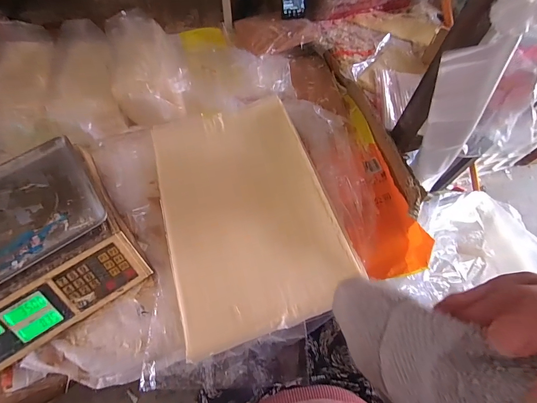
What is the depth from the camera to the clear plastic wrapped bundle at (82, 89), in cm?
64.7
